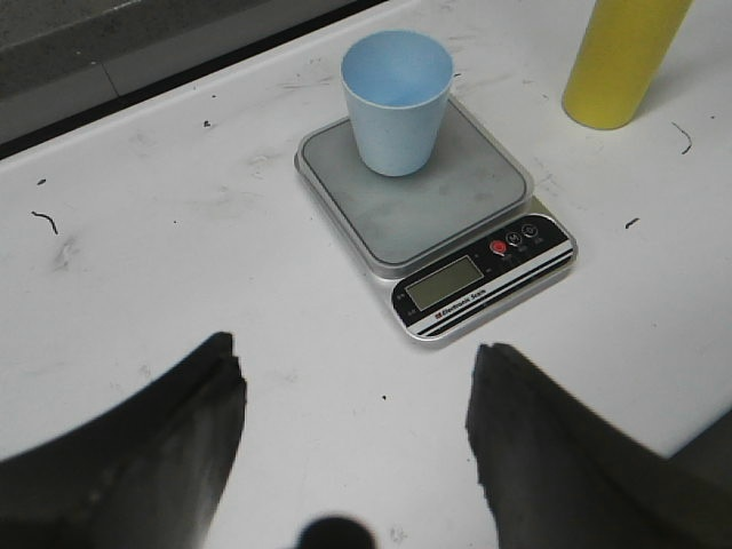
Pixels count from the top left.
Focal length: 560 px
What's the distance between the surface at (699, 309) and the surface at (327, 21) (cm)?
43.4

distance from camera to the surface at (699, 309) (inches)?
15.8

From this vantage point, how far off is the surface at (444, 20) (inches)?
23.0

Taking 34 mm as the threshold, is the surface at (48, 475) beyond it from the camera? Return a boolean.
True

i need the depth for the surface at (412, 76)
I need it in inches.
15.9

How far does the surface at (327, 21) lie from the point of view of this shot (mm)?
586

